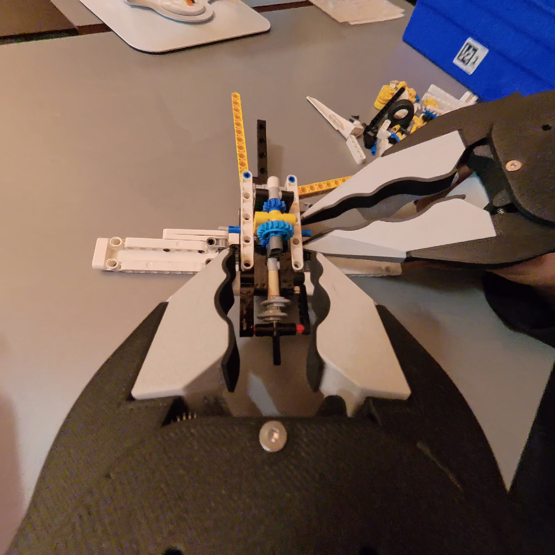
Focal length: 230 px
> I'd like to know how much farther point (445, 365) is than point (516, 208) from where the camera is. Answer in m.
about 0.061 m
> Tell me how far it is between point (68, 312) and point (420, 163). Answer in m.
about 0.234 m
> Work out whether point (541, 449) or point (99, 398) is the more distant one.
point (541, 449)
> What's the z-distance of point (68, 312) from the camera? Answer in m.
about 0.148 m
